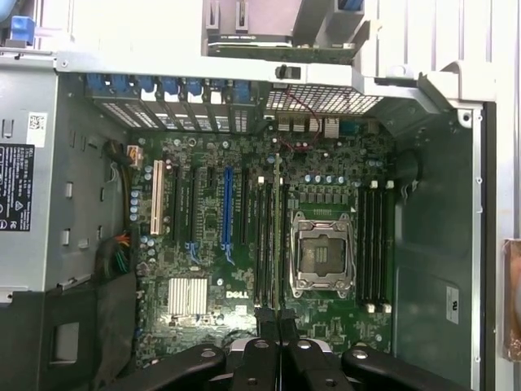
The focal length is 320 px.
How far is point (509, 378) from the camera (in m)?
0.420
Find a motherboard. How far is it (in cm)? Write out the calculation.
Position in the image: (288, 252)
Edge pixels: (138, 248), (393, 236)
Span in pixels = √((393 - 138)² + (248 - 236)²) = 255 px
Real span ≈ 30.7 cm
Distance = focal length × real span / span in pixels = 320 × 30.7 / 255 = 38.5 cm
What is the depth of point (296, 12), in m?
0.415
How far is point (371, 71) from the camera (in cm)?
42.6
